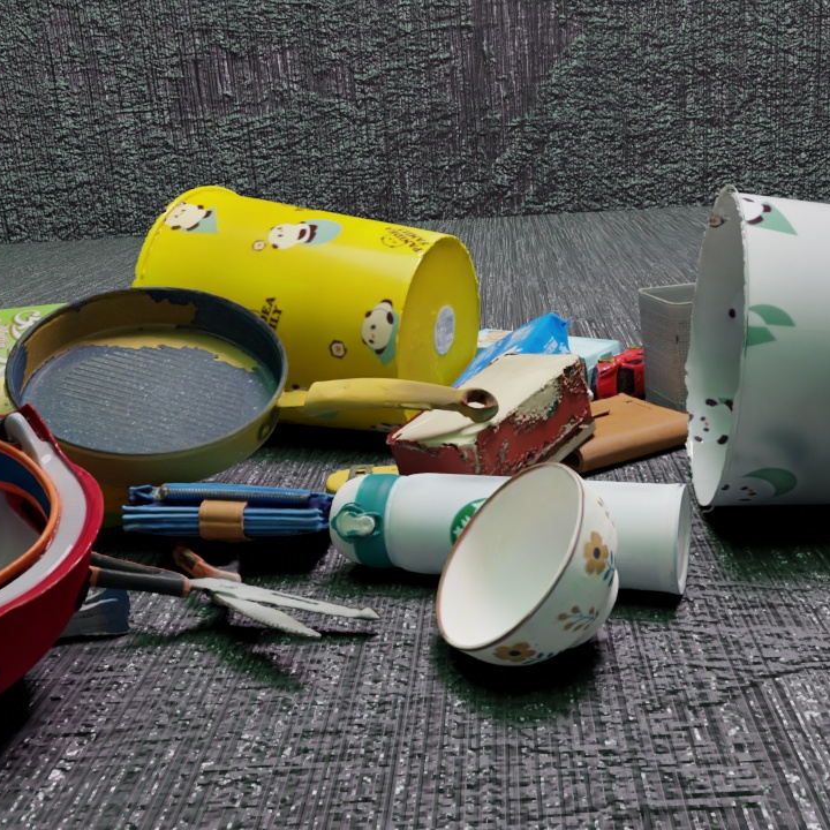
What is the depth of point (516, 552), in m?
0.544
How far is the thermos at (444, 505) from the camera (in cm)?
66.3
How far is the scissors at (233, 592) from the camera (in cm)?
63.4
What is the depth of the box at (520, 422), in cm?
81.1
